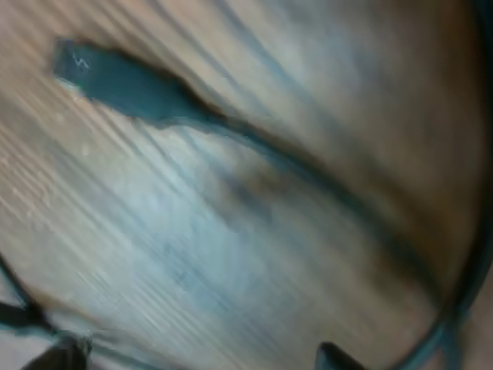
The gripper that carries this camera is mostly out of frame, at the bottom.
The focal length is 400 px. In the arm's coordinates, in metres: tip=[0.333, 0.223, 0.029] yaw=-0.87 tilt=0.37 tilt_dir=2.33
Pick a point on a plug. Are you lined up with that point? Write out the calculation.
Plug: at (124, 83)
Going straight down, the gripper lands at: (246, 280)
Offset right in the image ≈ -0.038 m
Offset up in the image ≈ 0.058 m
Image right, in the arm's axes = (cos(yaw), sin(yaw)) = (cos(-0.87), sin(-0.87)) = (0.645, -0.764)
Image up, in the arm's axes = (-sin(yaw), cos(yaw)) = (0.764, 0.645)
Move = offset right × image right + offset up × image up = -0.038 × (0.645, -0.764) + 0.058 × (0.764, 0.645) = (0.020, 0.066) m
New position = tip + move = (0.333, 0.223) + (0.020, 0.066) = (0.353, 0.289) m
Distance to move = √(0.020² + 0.066²) = 0.069 m
Lined up (within 0.02 m)? 0.069 ≥ 0.02, so no
